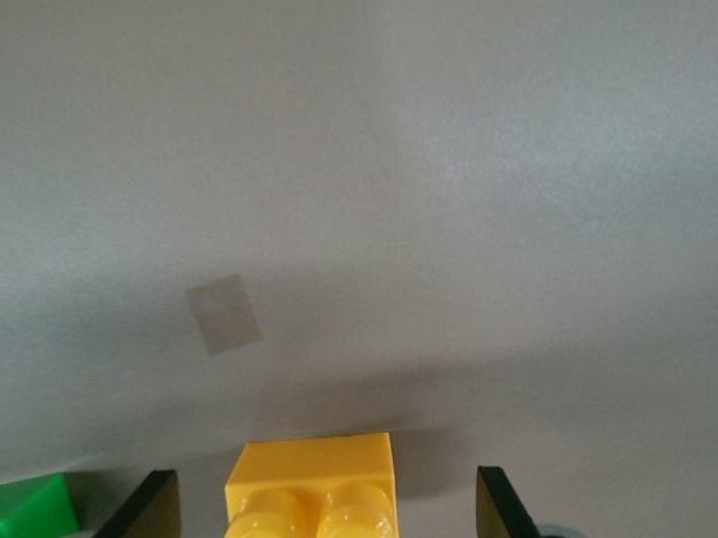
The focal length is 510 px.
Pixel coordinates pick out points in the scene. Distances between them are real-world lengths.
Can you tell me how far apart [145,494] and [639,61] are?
0.23 m

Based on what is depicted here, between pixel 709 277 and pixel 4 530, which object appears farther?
pixel 709 277

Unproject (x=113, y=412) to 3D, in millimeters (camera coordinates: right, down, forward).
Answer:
(-105, 62, 214)

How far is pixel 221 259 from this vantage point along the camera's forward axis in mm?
209

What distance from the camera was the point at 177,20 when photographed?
0.20m

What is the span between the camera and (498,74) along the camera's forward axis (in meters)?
0.20

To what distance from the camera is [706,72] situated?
0.21m

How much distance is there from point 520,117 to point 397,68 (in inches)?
2.12

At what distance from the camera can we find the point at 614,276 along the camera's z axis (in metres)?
0.21

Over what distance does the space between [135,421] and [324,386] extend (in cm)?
8.3

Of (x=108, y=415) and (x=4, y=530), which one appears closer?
(x=4, y=530)

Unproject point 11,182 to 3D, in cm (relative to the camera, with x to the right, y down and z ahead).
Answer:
(-14.1, -3.5, 20.5)

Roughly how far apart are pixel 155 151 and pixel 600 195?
7.22 inches

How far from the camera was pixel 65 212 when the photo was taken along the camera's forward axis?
0.677ft

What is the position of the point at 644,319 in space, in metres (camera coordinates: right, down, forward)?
(0.123, 0.022, 0.214)

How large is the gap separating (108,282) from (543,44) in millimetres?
202

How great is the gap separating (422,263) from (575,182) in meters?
0.07

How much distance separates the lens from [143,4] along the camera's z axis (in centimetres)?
20.0

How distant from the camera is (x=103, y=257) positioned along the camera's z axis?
0.683ft

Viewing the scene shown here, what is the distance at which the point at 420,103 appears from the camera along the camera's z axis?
0.674ft
